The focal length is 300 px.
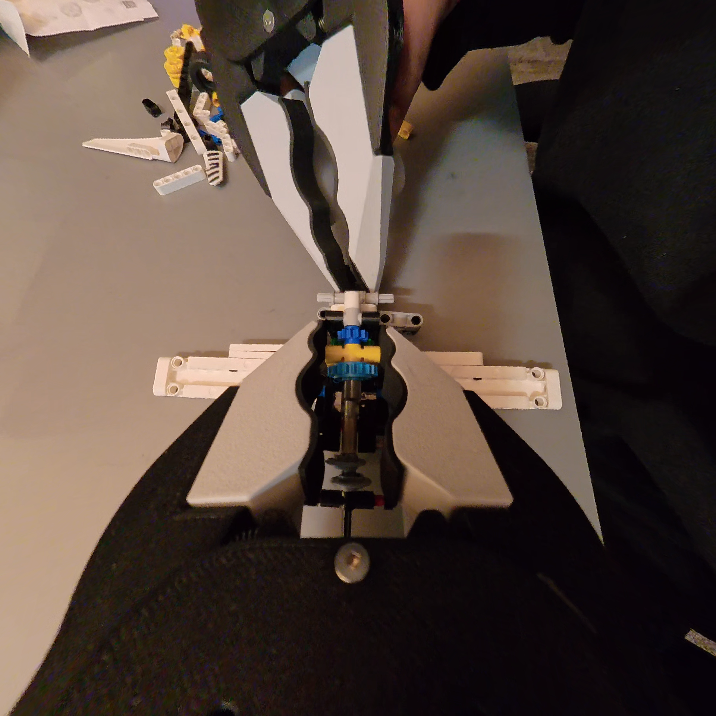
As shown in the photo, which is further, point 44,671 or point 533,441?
point 533,441

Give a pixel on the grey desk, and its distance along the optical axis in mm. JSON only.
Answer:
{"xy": [116, 271], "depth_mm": 214}

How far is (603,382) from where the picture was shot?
7.09 inches

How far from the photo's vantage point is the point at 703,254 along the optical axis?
144 mm

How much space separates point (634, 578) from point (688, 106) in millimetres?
275

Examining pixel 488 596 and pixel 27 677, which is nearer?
pixel 488 596

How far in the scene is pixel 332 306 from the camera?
5.99 inches

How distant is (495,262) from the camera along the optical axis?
0.212 metres

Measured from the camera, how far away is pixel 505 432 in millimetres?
80

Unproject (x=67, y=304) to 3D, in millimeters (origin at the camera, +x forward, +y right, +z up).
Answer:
(205, -198, 37)

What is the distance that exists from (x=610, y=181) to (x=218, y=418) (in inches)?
9.76

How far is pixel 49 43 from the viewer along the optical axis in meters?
0.312

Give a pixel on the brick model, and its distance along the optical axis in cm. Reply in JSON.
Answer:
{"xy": [352, 348], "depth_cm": 12.9}

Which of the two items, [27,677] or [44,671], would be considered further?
[27,677]

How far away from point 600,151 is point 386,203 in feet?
0.505

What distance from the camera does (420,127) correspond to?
0.261m

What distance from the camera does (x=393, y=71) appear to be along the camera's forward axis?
111 mm

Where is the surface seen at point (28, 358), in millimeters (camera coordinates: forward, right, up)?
(192, -210, 0)

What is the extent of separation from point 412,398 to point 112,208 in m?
0.284
